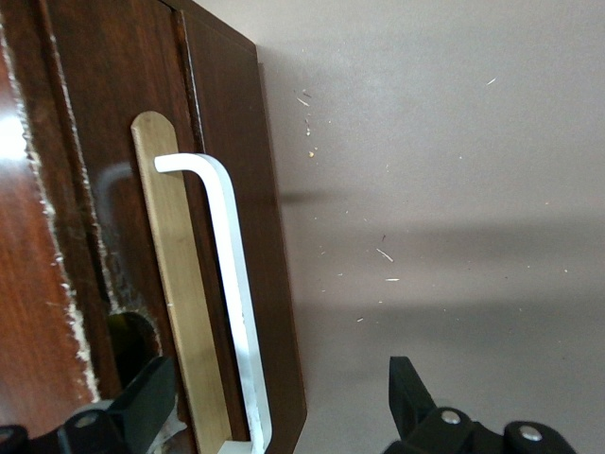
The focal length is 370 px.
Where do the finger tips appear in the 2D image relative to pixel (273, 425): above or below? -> Above
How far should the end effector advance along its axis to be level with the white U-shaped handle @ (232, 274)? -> 0.9 cm
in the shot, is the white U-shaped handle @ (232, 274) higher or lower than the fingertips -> Higher
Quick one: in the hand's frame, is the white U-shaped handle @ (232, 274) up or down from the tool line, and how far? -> Up 4.1 cm
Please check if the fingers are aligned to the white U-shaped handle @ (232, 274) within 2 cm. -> No
